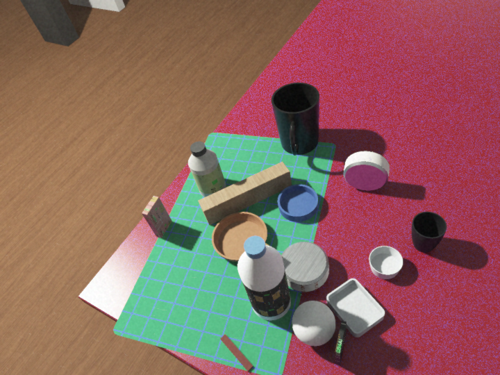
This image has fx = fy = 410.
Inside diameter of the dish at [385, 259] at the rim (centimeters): 5.3 centimetres
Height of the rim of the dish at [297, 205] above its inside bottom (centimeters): 1.6 centimetres
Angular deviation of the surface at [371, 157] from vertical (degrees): 80 degrees
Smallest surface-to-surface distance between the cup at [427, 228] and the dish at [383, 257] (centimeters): 3.4 centimetres
